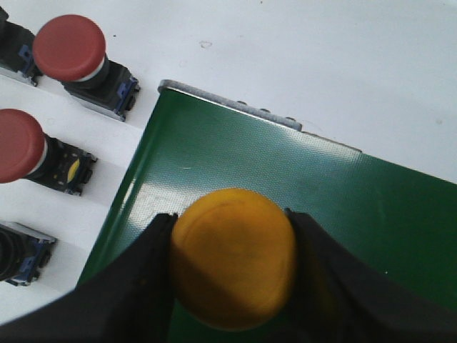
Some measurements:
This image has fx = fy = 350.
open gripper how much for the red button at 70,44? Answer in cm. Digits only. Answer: 3.7
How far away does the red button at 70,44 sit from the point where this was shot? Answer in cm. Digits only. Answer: 18.7
